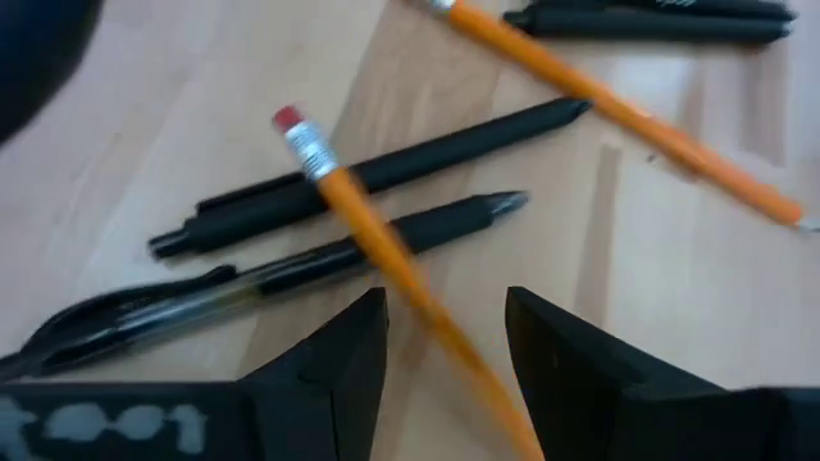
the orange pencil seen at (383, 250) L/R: left
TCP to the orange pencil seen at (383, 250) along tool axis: 1.0 centimeters
